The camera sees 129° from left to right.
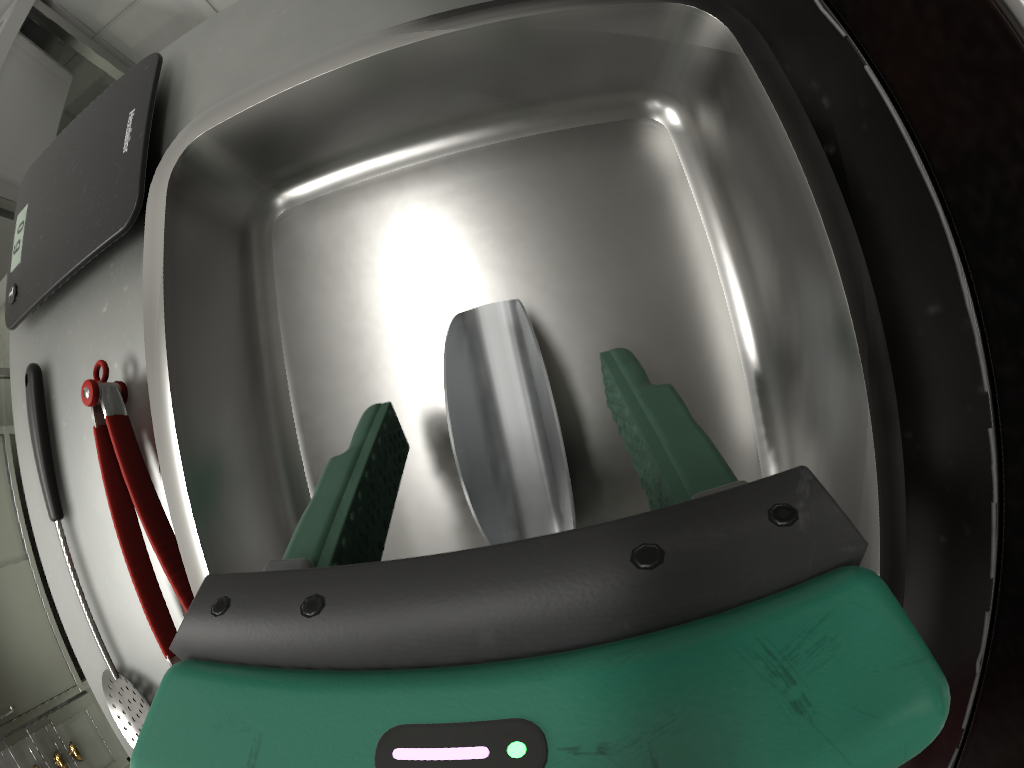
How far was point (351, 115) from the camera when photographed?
0.162 metres

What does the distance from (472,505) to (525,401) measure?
0.179 feet

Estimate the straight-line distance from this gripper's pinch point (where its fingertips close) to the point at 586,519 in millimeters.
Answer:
69

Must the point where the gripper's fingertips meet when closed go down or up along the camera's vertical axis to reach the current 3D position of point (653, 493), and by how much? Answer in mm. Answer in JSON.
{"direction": "down", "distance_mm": 19}

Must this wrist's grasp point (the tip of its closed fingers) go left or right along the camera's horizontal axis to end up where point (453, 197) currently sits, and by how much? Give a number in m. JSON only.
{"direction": "left", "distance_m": 0.022}

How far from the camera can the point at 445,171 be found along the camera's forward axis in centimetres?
19.4

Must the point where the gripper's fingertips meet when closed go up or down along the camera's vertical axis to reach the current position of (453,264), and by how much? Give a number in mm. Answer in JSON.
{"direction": "up", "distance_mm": 58}

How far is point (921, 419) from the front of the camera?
0.449ft

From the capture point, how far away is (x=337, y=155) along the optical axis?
18.6cm

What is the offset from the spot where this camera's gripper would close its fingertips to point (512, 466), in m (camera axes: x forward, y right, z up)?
(0.030, 0.004, -0.028)

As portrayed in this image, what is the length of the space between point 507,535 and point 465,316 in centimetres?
9.0

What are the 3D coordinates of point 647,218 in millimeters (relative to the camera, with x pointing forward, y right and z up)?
(185, 60, 73)

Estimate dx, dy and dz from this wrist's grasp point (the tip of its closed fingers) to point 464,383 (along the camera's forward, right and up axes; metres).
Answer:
(0.013, -0.013, 0.006)

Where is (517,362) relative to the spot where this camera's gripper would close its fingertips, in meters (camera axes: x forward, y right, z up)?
(0.032, 0.006, 0.015)

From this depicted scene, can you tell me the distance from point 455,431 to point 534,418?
46mm

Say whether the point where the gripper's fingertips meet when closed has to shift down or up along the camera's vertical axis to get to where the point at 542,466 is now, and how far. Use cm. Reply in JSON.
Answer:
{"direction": "down", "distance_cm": 2.7}

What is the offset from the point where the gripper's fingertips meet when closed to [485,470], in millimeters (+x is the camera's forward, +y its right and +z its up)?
(14, -6, -26)

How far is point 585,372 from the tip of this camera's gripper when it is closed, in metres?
0.049

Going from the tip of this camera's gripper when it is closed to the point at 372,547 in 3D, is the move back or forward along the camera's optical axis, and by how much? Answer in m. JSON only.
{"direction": "back", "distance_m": 0.044}

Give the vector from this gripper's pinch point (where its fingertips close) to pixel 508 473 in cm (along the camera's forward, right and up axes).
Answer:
(3.0, 0.3, -3.0)
